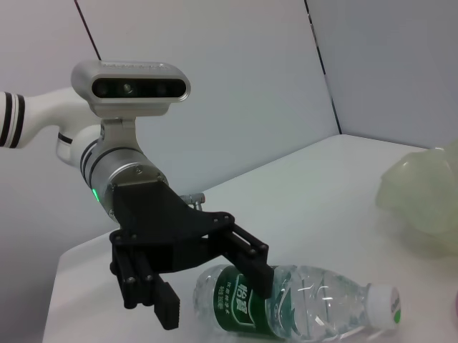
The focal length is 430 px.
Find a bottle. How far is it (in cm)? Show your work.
Pixel: (315, 305)
Endpoints: (194, 295), (400, 311)
Size in pixels = √((400 - 194)² + (311 - 295)²) = 207 px
Actual size ≈ 17.8 cm
Depth = focal length × actual size / size in pixels = 430 × 17.8 / 207 = 37.0 cm
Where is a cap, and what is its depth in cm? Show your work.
Pixel: (382, 301)
Endpoints: (366, 306), (400, 306)
Size in pixels = 400 - 366 = 34 px
Actual size ≈ 2.5 cm
Depth = focal length × actual size / size in pixels = 430 × 2.5 / 34 = 31.6 cm
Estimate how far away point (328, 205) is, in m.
0.606
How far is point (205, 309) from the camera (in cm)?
39.3
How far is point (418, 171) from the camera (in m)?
0.507
